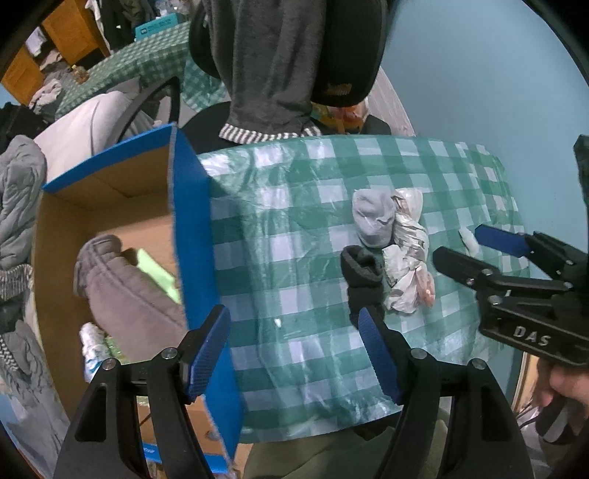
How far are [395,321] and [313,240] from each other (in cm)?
14.3

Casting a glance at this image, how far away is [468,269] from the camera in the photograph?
4.16 inches

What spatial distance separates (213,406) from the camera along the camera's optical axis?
13.0 centimetres

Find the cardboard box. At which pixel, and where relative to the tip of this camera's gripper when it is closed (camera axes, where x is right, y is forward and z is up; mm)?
(191, 228), offset (-87, 50, 51)

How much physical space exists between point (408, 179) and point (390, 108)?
0.690 metres

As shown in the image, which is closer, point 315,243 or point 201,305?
point 201,305

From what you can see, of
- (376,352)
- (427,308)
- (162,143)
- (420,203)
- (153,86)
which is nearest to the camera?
(376,352)

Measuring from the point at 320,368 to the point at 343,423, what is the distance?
9.3cm

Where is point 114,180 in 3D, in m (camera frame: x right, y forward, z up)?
(-0.213, 0.198, 0.081)

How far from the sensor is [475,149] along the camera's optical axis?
0.300m

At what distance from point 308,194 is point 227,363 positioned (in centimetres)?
21.4

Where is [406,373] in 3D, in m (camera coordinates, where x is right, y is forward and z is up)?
(0.041, 0.066, -0.046)

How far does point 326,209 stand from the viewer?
0.264m

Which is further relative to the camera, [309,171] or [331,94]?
[331,94]

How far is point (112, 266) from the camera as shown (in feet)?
0.625

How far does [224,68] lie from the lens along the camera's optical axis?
0.403m

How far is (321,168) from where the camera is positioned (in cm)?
27.2

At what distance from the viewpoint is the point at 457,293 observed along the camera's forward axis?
0.844ft
